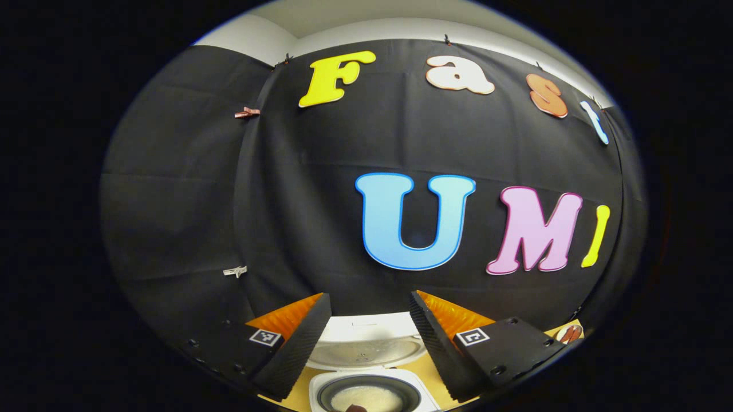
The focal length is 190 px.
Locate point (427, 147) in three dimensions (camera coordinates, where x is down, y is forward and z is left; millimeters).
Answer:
(-193, 454, -164)

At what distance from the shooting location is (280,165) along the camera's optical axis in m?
0.558

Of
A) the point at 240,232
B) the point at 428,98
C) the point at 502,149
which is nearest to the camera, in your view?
the point at 502,149

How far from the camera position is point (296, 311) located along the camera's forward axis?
10.5 cm

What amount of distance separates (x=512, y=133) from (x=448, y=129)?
0.210 m

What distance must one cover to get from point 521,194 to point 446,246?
278mm

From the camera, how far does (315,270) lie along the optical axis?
553 millimetres

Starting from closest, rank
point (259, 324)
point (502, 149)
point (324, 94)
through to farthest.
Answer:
point (259, 324), point (502, 149), point (324, 94)

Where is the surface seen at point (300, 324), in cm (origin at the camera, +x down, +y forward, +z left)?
(8.1, 8.7, 4.1)

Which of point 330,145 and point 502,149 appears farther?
point 330,145

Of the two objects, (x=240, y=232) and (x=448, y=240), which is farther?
(x=240, y=232)

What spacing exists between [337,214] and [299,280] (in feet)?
1.021

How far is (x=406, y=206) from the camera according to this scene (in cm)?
48.4

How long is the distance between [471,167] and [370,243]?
37.2 cm

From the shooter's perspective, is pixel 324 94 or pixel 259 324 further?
pixel 324 94

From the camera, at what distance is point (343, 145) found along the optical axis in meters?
0.525

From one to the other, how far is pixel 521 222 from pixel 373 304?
20.78 inches

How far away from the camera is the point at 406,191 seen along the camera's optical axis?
478mm

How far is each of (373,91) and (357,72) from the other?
0.422ft

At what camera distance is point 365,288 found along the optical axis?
51.8 centimetres

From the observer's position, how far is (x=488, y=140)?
1.291ft

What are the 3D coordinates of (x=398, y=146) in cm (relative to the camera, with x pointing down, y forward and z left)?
(-20.3, 47.8, -8.7)

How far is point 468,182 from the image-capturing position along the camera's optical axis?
42.6 cm
